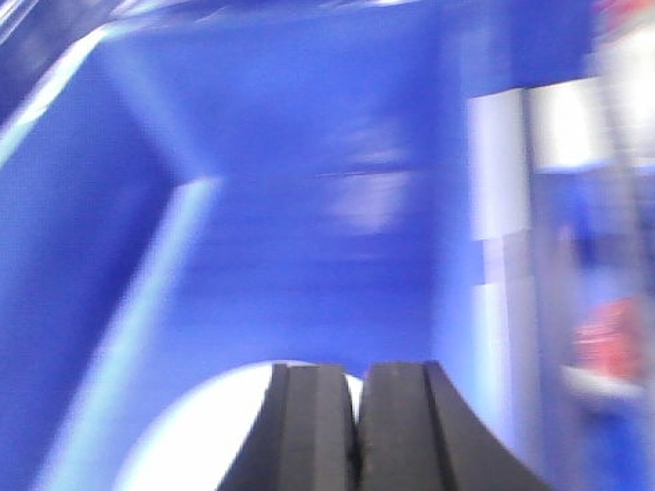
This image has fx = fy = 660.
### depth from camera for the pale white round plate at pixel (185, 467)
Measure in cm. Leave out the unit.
44.1

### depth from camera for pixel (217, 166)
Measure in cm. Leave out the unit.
65.5

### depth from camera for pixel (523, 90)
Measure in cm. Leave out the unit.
66.1

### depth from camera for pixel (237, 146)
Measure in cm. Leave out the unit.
63.3

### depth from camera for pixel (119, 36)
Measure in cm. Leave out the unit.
57.8

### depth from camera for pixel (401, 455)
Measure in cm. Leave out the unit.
8.8

